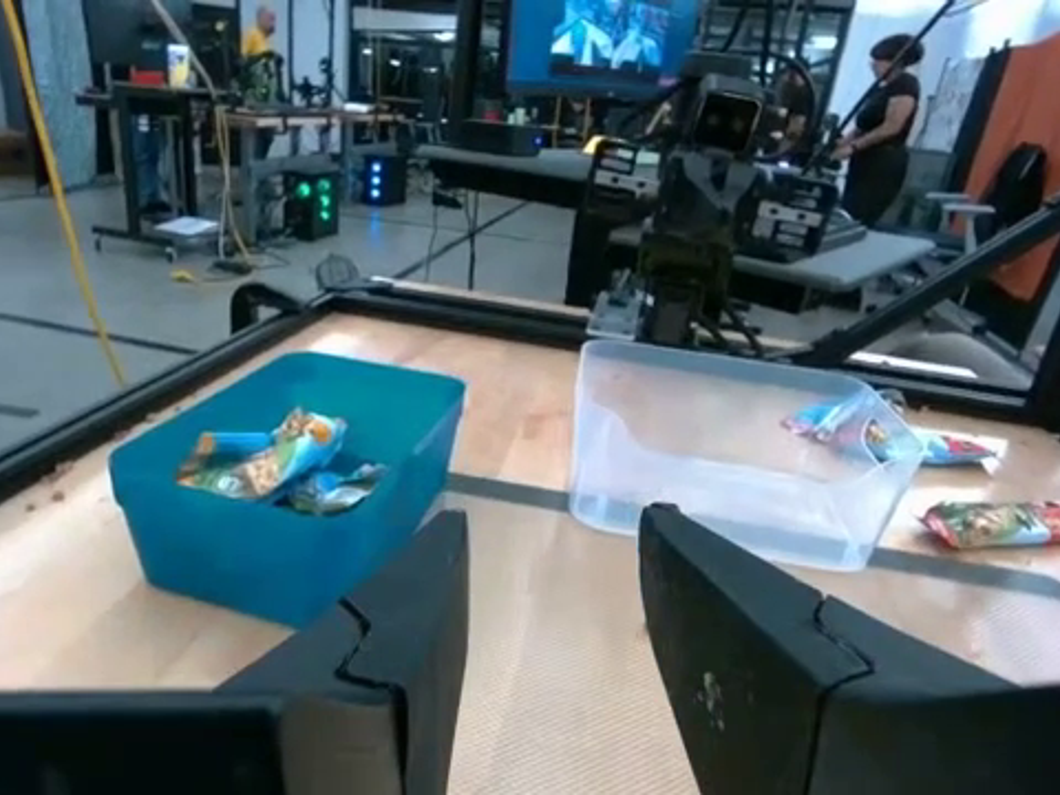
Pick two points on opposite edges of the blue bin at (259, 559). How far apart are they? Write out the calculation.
Real size ~ 20.1 cm
Edge pixels: (144, 573), (462, 395)
Apparent size = sqrt((462 - 144)**2 + (573 - 395)**2) = 364 px
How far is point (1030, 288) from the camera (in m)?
3.366
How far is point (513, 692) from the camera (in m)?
0.306
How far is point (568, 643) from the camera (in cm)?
33.7
